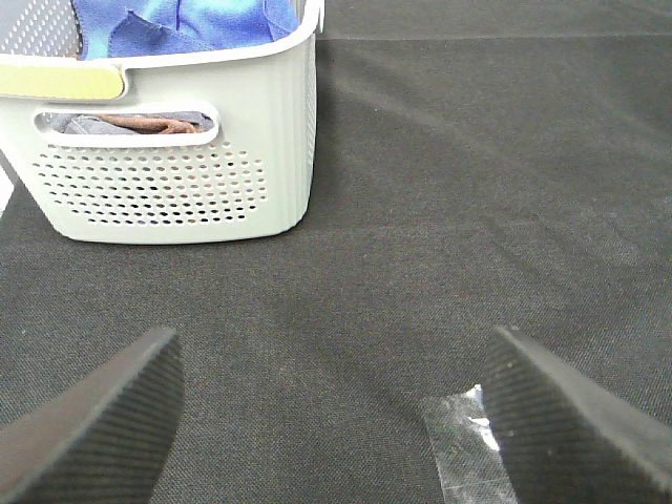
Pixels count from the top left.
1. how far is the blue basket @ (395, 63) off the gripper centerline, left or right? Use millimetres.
not found
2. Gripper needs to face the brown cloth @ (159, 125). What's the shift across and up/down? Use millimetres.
138 left, then 1 up
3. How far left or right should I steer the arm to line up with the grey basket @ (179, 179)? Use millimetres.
114 left
